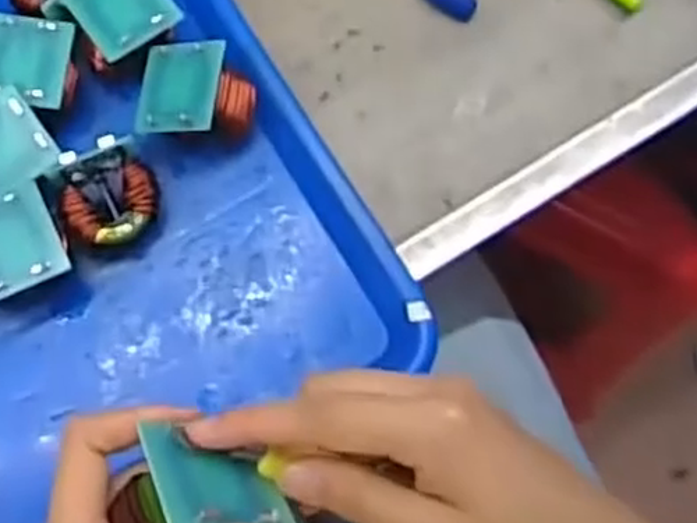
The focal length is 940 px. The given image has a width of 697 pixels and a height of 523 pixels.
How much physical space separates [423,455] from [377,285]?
17.1cm

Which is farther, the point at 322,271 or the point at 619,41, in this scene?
the point at 619,41

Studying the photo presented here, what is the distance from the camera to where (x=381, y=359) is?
45.4cm

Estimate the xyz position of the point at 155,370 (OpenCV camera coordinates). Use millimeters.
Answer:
(-94, 52, 456)

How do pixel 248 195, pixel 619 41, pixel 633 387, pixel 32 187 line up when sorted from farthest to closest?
pixel 633 387 > pixel 619 41 > pixel 248 195 > pixel 32 187

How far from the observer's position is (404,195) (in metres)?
0.49

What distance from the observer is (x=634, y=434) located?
1.23m

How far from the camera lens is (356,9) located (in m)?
0.51

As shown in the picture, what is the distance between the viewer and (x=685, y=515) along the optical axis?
1.22 metres

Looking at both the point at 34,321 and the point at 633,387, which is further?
the point at 633,387

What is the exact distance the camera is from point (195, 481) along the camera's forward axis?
298mm

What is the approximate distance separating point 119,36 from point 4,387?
7.06 inches

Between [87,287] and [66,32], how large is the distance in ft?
0.42

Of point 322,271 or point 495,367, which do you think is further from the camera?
point 495,367

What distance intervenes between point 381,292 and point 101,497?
0.633 ft

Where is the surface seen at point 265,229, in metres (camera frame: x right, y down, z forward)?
(-0.043, -0.017, 0.476)

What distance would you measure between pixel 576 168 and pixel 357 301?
13.8cm

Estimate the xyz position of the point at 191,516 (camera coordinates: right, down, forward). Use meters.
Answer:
(-0.047, 0.074, 0.285)

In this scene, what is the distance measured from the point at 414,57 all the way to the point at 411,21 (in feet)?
0.07

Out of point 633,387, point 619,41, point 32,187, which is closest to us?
point 32,187

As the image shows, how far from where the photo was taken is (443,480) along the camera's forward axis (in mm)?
298

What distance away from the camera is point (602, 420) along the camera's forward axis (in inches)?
48.47

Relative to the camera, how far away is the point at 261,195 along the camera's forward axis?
18.89 inches
